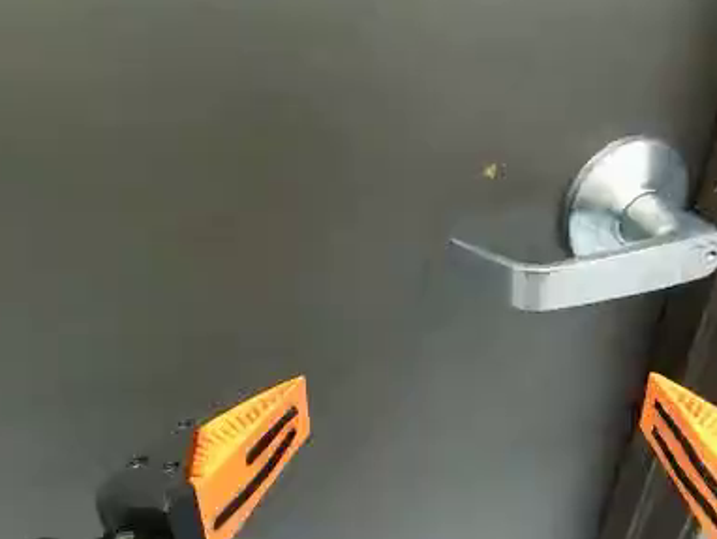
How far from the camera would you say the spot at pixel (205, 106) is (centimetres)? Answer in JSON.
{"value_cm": 20.9}
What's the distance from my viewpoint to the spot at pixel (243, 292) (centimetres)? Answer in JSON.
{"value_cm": 25.1}
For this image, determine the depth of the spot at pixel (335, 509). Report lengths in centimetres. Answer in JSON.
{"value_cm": 33.9}
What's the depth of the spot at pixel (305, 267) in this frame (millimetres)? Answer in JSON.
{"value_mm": 249}
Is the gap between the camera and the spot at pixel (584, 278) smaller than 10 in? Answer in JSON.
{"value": true}
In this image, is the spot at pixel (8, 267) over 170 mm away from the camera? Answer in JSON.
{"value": true}
